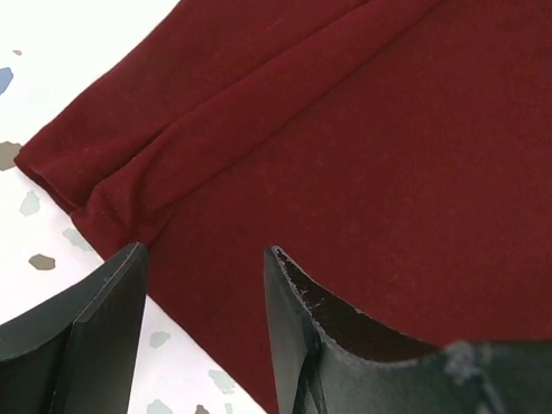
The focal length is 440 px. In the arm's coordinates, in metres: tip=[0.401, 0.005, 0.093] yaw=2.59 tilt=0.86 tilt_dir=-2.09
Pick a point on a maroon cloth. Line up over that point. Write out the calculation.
Maroon cloth: at (357, 100)
Where the gripper would land: (214, 231)
Offset right in the image ≈ 0.074 m
Offset up in the image ≈ 0.069 m
Image right, in the arm's axes = (cos(yaw), sin(yaw)) = (cos(2.59), sin(2.59)) = (-0.852, 0.524)
Image up, in the arm's axes = (-sin(yaw), cos(yaw)) = (-0.524, -0.852)
Move = offset right * image right + offset up * image up = 0.074 * (-0.852, 0.524) + 0.069 * (-0.524, -0.852) = (-0.099, -0.020) m
New position = tip + move = (0.401, 0.005) + (-0.099, -0.020) = (0.302, -0.015) m
Distance to move = sqrt((-0.099)^2 + (-0.020)^2) = 0.101 m
Lined up before the move (within 0.02 m)? 0.101 >= 0.02, so no
